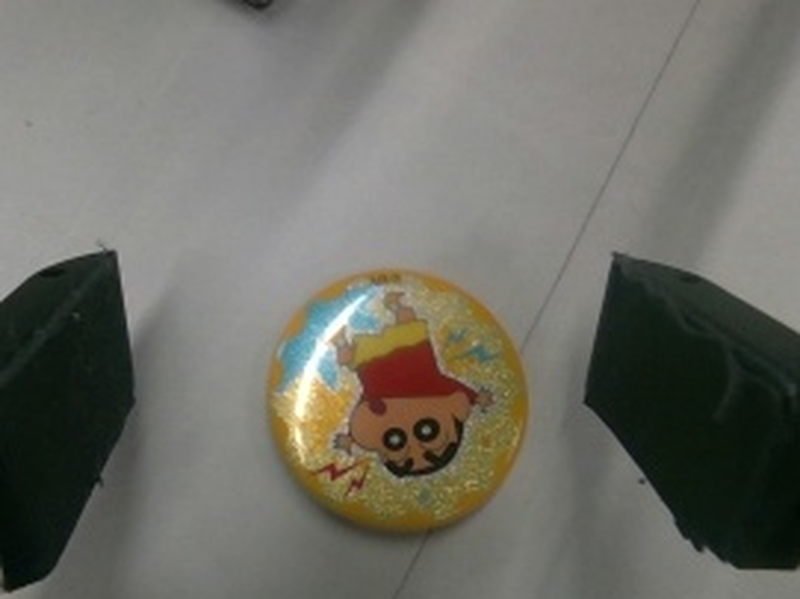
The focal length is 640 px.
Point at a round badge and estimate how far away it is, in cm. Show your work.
Pixel: (400, 385)
Edges: (398, 272), (398, 529)
Apparent span = 529 - 272 = 257 px
Real span: about 4.3 cm
Depth = focal length * real span / apparent span = 640 * 4.3 / 257 = 10.7 cm
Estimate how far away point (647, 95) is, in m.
0.128
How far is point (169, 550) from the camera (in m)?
0.105
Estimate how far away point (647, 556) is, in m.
0.109
